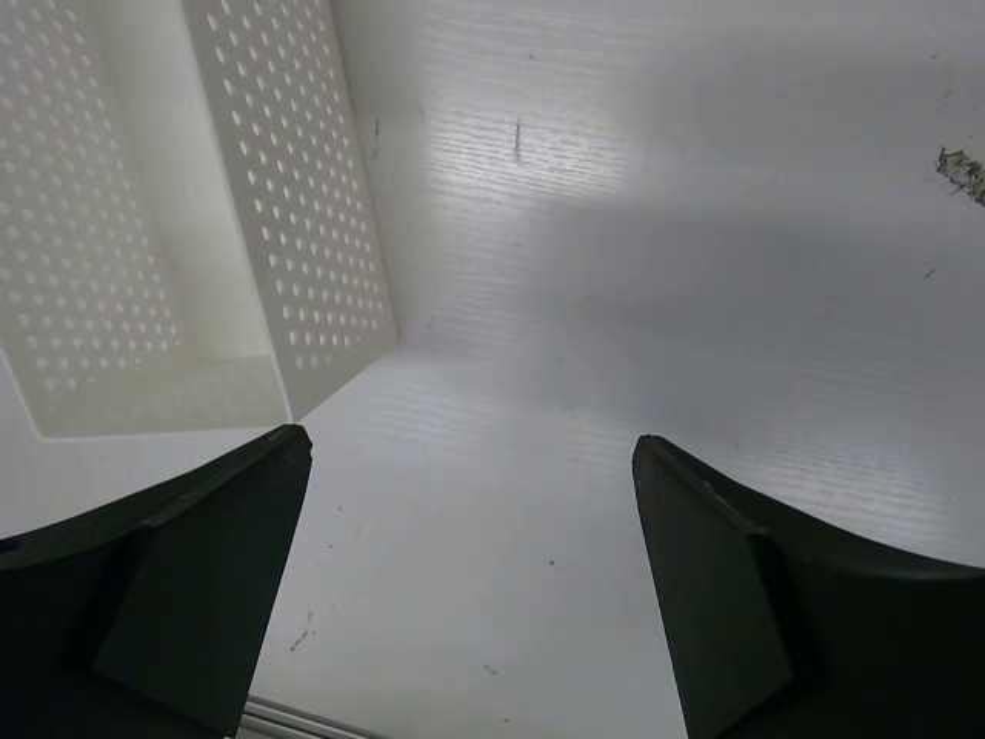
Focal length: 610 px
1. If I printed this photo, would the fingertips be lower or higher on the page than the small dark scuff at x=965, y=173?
Lower.
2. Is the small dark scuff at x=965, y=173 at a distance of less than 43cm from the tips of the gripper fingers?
Yes.
